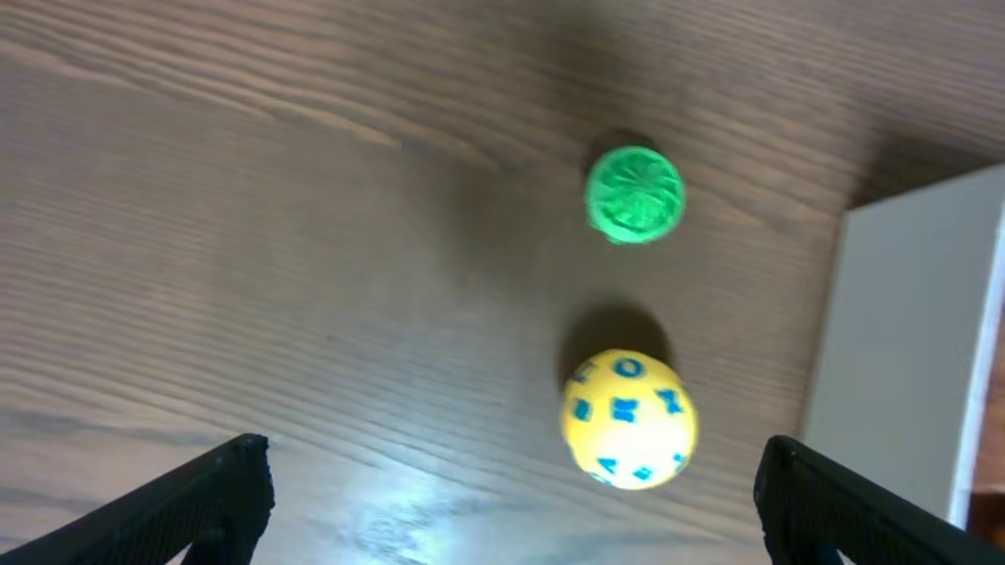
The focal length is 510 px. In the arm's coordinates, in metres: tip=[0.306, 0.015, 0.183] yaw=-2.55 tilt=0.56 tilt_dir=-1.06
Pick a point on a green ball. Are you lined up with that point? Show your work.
Green ball: at (633, 181)
Spot straight below the gripper: (484, 379)
Error right in the image ≈ 0.078 m
Error up in the image ≈ 0.107 m
Image right, in the arm's axes = (cos(yaw), sin(yaw)) = (cos(-2.55), sin(-2.55)) = (-0.830, -0.558)
Image up, in the arm's axes = (-sin(yaw), cos(yaw)) = (0.558, -0.830)
Move = error right × image right + error up × image up = 0.078 × (-0.830, -0.558) + 0.107 × (0.558, -0.830) = (-0.005, -0.132) m
Target = tip + move = (0.306, 0.015) + (-0.005, -0.132) = (0.301, -0.117) m
Length of the move = √((-0.005)² + (-0.132)²) = 0.132 m
Lined up (within 0.02 m)? 0.132 ≥ 0.02, so no
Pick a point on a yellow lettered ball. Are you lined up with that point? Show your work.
Yellow lettered ball: at (630, 416)
Spot straight below the gripper: (484, 379)
Error right in the image ≈ 0.065 m
Error up in the image ≈ -0.011 m
Image right, in the arm's axes = (cos(yaw), sin(yaw)) = (cos(-2.55), sin(-2.55)) = (-0.830, -0.558)
Image up, in the arm's axes = (-sin(yaw), cos(yaw)) = (0.558, -0.830)
Move = error right × image right + error up × image up = 0.065 × (-0.830, -0.558) + (-0.011) × (0.558, -0.830) = (-0.060, -0.027) m
Target = tip + move = (0.306, 0.015) + (-0.060, -0.027) = (0.246, -0.012) m
Length of the move = √((-0.060)² + (-0.027)²) = 0.066 m
Lined up (within 0.02 m)? 0.066 ≥ 0.02, so no
